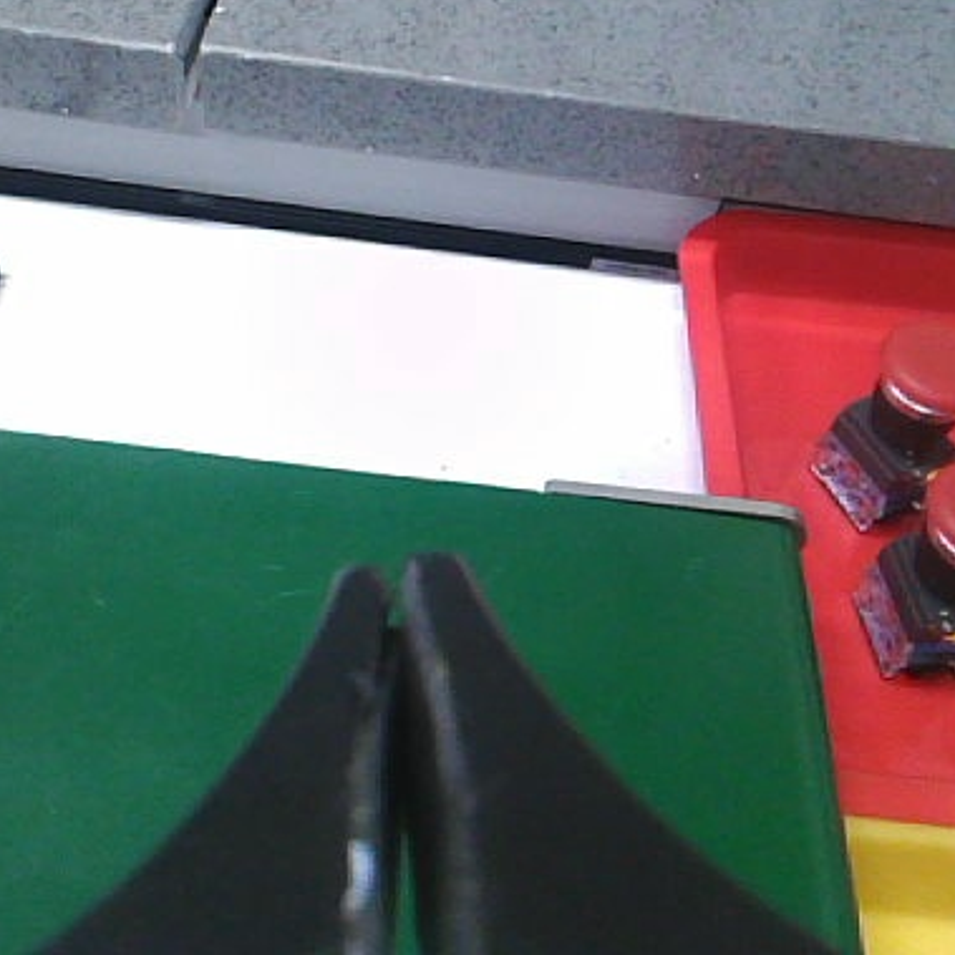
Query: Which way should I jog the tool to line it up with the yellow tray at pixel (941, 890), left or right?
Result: Right
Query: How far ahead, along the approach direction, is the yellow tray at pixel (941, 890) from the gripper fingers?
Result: 18.0 cm
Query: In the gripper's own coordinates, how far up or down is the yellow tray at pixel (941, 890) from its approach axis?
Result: 20.6 cm down
